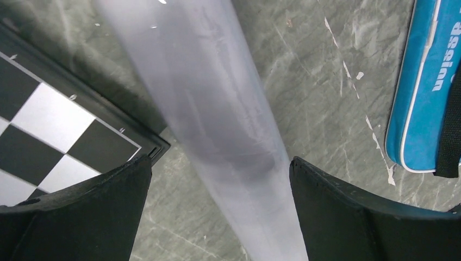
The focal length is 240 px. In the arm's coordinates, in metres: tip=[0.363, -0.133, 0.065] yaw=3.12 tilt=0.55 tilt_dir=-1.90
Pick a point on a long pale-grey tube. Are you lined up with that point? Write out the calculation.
Long pale-grey tube: at (181, 37)
Where the gripper would land: (220, 159)
Gap right in the image ≈ -0.020 m
Gap up in the image ≈ 0.072 m
Image right, in the arm's axes = (cos(yaw), sin(yaw)) = (cos(3.12), sin(3.12)) = (-1.000, 0.022)
Image up, in the arm's axes = (-sin(yaw), cos(yaw)) = (-0.022, -1.000)
Move = gap right × image right + gap up × image up = -0.020 × (-1.000, 0.022) + 0.072 × (-0.022, -1.000) = (0.018, -0.072) m
Goal = tip + move = (0.363, -0.133) + (0.018, -0.072) = (0.381, -0.205) m
Length of the move = √(0.018² + (-0.072)²) = 0.074 m
Lined up (within 0.02 m)? 0.074 ≥ 0.02, so no
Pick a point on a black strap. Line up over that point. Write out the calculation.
Black strap: at (448, 155)
Where the gripper would land: (220, 159)
Gap right in the image ≈ 0.231 m
Gap up in the image ≈ -0.030 m
Image right, in the arm's axes = (cos(yaw), sin(yaw)) = (cos(3.12), sin(3.12)) = (-1.000, 0.022)
Image up, in the arm's axes = (-sin(yaw), cos(yaw)) = (-0.022, -1.000)
Move = gap right × image right + gap up × image up = 0.231 × (-1.000, 0.022) + (-0.030) × (-0.022, -1.000) = (-0.230, 0.035) m
Goal = tip + move = (0.363, -0.133) + (-0.230, 0.035) = (0.133, -0.098) m
Length of the move = √((-0.230)² + 0.035²) = 0.233 m
Already lined up (within 0.02 m)? 0.233 ≥ 0.02, so no
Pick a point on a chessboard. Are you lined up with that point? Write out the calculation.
Chessboard: at (71, 138)
Where the gripper would land: (220, 159)
Gap right in the image ≈ -0.098 m
Gap up in the image ≈ 0.008 m
Image right, in the arm's axes = (cos(yaw), sin(yaw)) = (cos(3.12), sin(3.12)) = (-1.000, 0.022)
Image up, in the arm's axes = (-sin(yaw), cos(yaw)) = (-0.022, -1.000)
Move = gap right × image right + gap up × image up = -0.098 × (-1.000, 0.022) + 0.008 × (-0.022, -1.000) = (0.098, -0.010) m
Goal = tip + move = (0.363, -0.133) + (0.098, -0.010) = (0.461, -0.143) m
Length of the move = √(0.098² + (-0.010)²) = 0.099 m
Lined up (within 0.02 m)? 0.099 ≥ 0.02, so no
